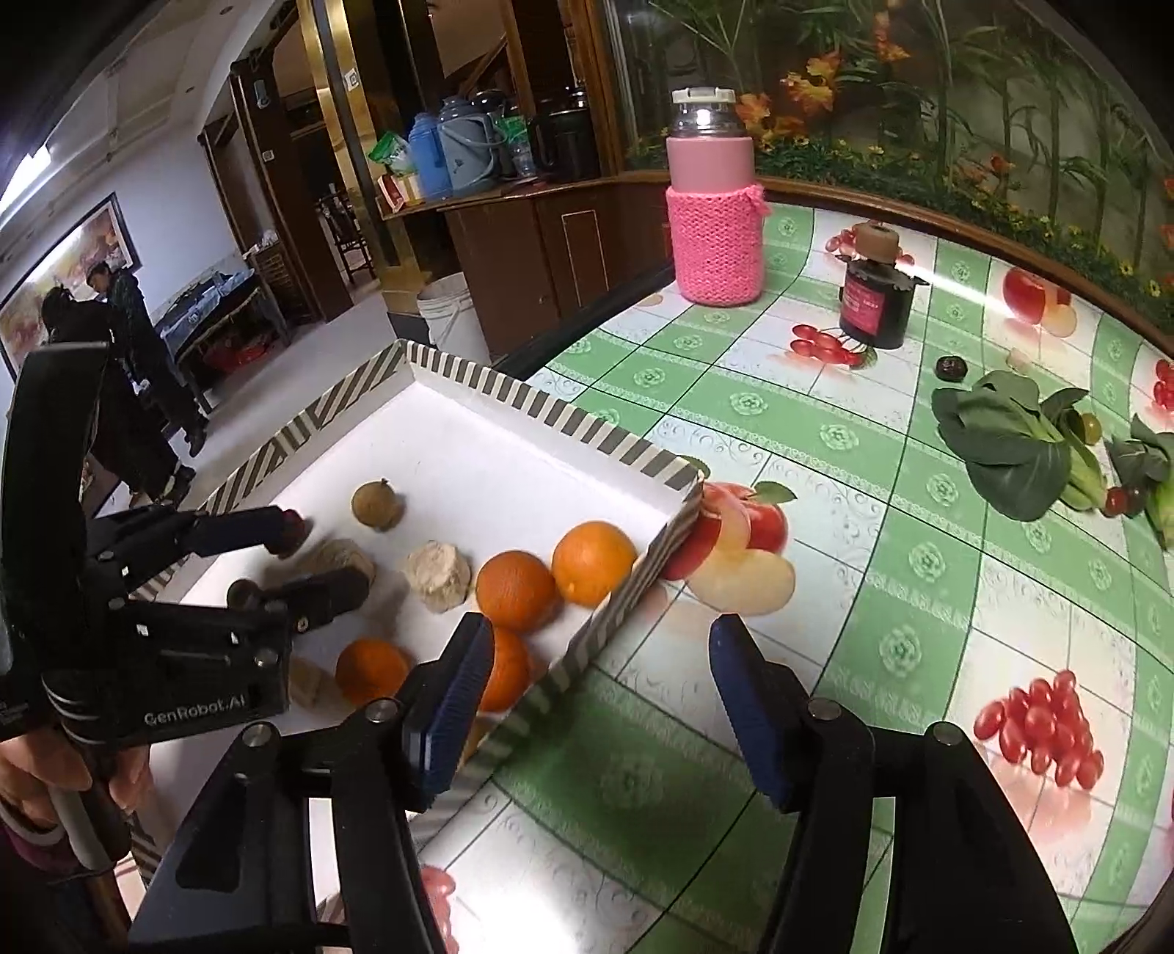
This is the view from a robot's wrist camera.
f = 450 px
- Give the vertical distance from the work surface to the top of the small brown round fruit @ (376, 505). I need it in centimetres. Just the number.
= 3.0
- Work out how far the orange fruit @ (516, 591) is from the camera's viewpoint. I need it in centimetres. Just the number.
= 15.9
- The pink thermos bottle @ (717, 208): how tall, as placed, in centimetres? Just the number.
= 15.3
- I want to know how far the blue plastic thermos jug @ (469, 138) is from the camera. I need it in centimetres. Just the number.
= 98.4
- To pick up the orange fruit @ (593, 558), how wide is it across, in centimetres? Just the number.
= 3.2
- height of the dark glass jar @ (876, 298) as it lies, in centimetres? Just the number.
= 8.4
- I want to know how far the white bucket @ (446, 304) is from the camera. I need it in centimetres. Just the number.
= 158.4
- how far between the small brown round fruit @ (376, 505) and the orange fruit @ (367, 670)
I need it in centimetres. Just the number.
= 8.8
